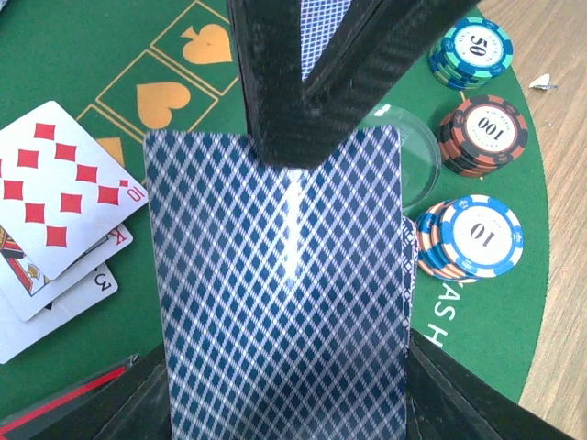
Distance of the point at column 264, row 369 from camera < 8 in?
Yes

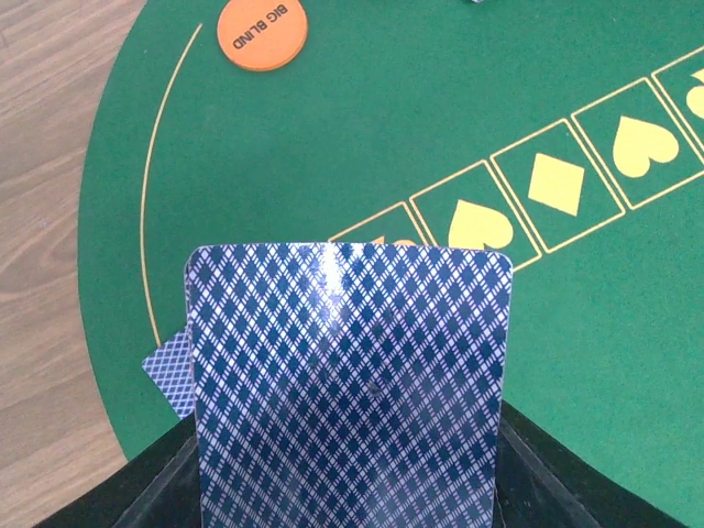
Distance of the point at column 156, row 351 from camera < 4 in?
No

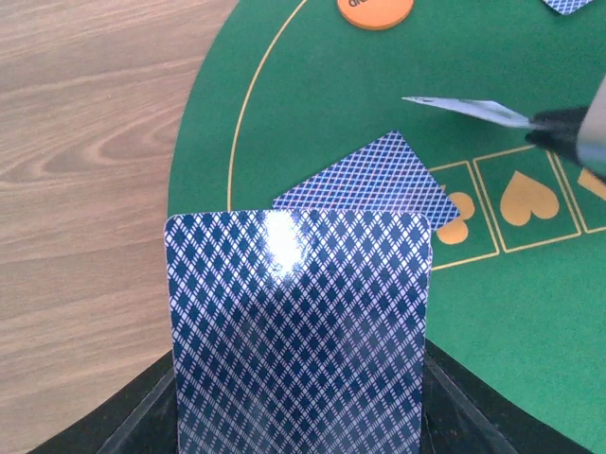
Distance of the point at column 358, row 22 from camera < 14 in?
Yes

